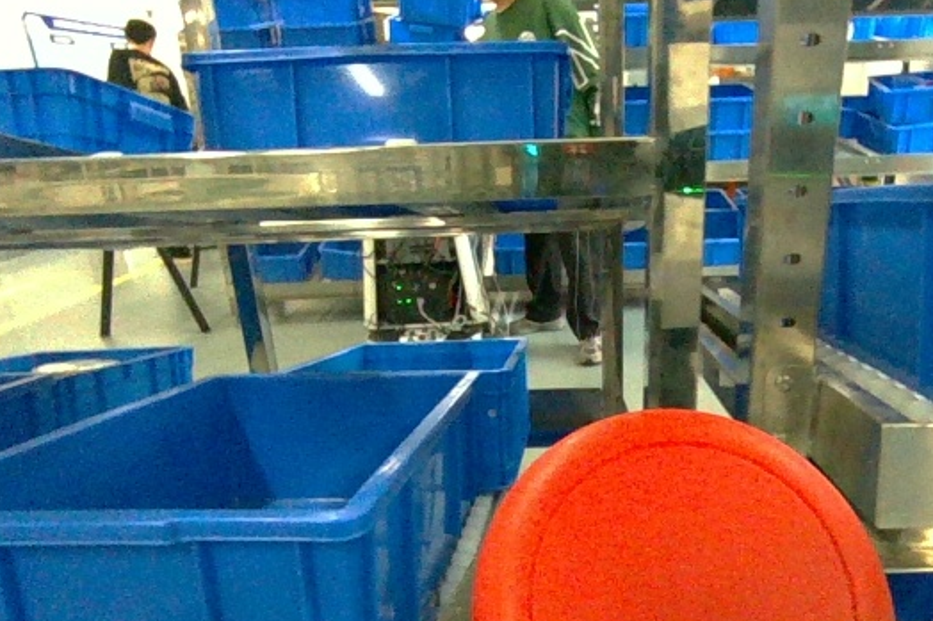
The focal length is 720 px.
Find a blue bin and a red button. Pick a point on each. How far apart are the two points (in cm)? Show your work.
Blue bin: at (209, 540), depth ≈ 42.6 cm
Red button: at (682, 598), depth ≈ 6.5 cm
Offset across the image ≈ 23.4 cm
Depth offset = 42.6 − 6.5 = 36.1 cm
Total distance = √(offset across the image² + depth offset²) = √(23.4² + 36.1²) = 43.0 cm
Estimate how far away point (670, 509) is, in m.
0.067
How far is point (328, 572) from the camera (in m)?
0.445
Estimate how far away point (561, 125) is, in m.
0.899
